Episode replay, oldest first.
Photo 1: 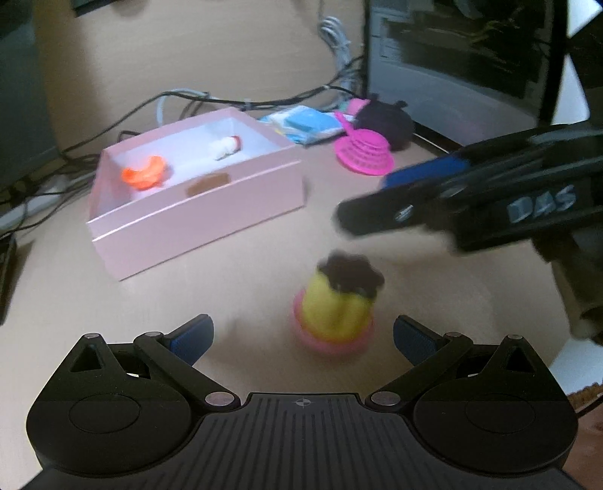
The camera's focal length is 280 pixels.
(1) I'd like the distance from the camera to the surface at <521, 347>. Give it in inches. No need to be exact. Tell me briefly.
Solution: Approximately 3 inches.
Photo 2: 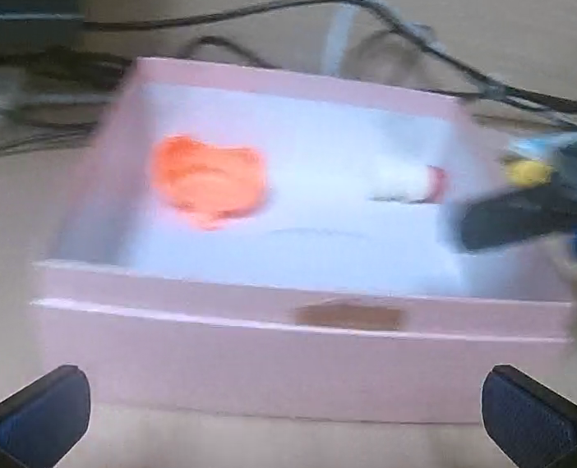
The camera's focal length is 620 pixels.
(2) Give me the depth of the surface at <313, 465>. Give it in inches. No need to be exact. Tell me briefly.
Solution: The depth is 9 inches.
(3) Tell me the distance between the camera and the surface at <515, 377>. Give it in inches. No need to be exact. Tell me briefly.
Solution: I'd estimate 5 inches.
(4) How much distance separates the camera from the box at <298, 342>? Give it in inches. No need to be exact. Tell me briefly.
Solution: Its depth is about 8 inches.
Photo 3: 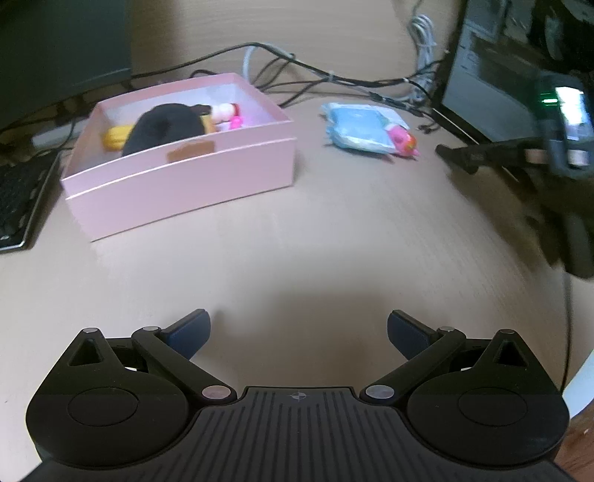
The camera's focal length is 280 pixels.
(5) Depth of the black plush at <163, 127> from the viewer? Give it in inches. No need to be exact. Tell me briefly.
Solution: That's 7 inches.
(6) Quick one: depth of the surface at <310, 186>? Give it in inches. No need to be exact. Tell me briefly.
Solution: Depth: 10 inches.
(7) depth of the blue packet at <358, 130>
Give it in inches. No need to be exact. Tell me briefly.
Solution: About 11 inches.
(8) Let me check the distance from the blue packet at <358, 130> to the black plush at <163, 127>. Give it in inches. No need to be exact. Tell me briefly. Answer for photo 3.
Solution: About 8 inches, straight-line.
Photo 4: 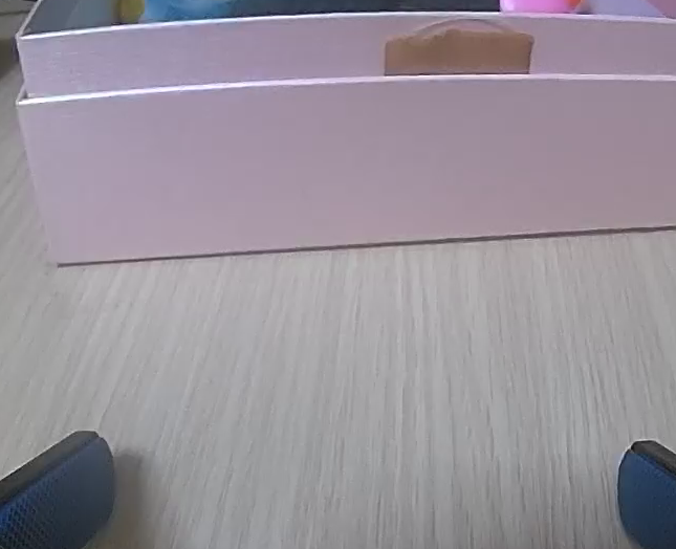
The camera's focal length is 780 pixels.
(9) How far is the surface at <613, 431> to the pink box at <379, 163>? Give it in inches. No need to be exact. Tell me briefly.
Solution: It comes to 3 inches.
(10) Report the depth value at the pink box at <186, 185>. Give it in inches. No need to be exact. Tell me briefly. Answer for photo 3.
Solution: 8 inches or so.
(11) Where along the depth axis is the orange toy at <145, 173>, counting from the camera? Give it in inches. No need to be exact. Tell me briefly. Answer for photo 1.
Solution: That's 12 inches.
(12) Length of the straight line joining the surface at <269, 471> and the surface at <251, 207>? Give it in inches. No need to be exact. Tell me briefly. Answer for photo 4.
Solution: I'd say 3 inches.
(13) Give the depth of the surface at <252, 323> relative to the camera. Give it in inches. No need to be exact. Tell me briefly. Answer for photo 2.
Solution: Close to 8 inches.
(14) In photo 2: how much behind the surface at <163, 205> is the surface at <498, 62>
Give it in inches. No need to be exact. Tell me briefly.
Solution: 6 inches farther.
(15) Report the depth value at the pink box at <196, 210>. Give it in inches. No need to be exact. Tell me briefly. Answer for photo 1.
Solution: It's 9 inches away.
